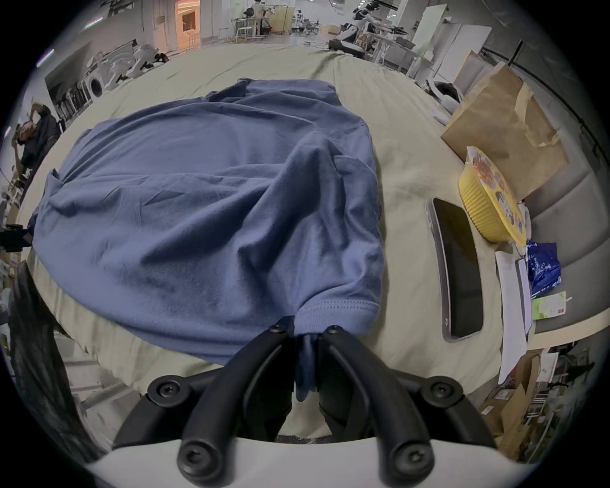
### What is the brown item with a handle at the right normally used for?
It is a paper bag, normally used for carrying things such as shopping.

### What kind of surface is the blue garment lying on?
It is lying on a table covered with a pale, yellowish-green cloth.

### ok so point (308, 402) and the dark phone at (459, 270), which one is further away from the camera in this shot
The dark phone at (459, 270) is more distant.

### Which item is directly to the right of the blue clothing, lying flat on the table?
A dark-screened phone is lying to the right of the blue clothing.

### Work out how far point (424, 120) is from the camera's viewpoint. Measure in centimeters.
Close to 29.0cm.

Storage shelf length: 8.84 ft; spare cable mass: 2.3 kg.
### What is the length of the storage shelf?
8.84 ft

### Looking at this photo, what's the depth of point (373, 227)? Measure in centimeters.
Roughly 13.7cm.

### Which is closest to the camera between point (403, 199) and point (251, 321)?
It looks like point (251, 321) is nearer.

